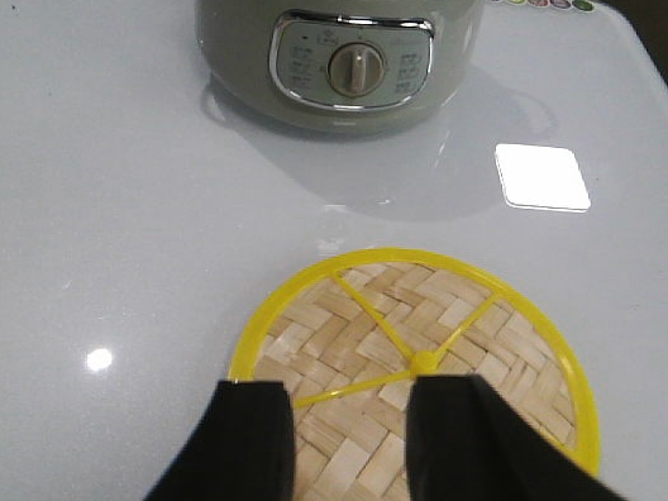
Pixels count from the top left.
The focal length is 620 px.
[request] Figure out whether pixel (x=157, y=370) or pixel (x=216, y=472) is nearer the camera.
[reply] Pixel (x=216, y=472)
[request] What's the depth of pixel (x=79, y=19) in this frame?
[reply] 0.600 m
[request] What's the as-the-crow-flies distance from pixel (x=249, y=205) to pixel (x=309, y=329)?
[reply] 0.134 m
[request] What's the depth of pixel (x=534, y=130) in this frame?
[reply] 0.574 m
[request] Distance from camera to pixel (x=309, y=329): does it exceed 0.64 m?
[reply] Nope
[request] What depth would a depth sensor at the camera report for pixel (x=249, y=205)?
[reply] 0.473 m
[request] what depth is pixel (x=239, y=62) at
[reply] 0.485 m
